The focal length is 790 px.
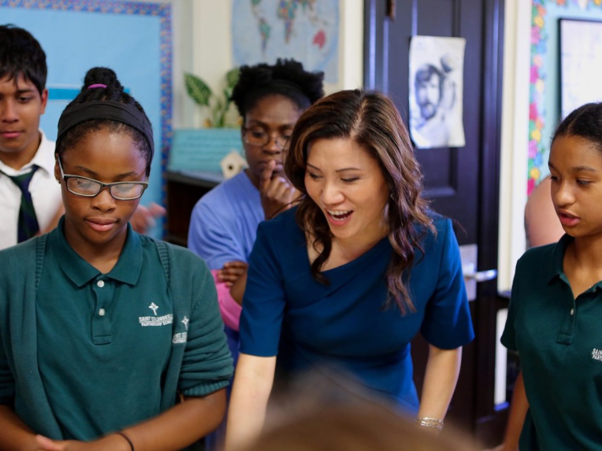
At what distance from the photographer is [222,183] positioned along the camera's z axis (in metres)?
2.45

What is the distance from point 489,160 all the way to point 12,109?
2.02 m

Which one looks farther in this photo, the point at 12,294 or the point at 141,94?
the point at 141,94

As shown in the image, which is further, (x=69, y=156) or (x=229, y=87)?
(x=229, y=87)

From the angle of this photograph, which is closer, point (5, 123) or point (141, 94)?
point (5, 123)

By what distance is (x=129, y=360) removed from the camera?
1.55 metres

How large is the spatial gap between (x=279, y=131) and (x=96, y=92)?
771 mm

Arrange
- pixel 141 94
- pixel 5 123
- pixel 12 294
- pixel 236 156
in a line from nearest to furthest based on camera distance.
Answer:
1. pixel 12 294
2. pixel 5 123
3. pixel 236 156
4. pixel 141 94

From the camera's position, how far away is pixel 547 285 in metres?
1.70

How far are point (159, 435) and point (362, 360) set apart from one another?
1.71ft

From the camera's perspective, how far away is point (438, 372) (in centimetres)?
188

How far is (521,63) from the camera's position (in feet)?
11.1

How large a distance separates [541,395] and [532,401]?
3 centimetres

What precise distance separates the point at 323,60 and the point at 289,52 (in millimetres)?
311

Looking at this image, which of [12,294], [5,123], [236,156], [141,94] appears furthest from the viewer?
[141,94]

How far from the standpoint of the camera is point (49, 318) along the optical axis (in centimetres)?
154

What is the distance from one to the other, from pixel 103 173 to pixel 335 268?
587 millimetres

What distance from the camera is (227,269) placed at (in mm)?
2213

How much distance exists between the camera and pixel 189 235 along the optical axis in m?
2.40

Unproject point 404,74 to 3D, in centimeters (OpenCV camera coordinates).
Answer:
(41, -59, 309)

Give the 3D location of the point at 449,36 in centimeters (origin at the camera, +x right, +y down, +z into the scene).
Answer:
(60, -76, 319)

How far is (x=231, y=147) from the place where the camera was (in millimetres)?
3604

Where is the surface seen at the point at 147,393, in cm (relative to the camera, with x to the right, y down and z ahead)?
(-30, 33, 158)
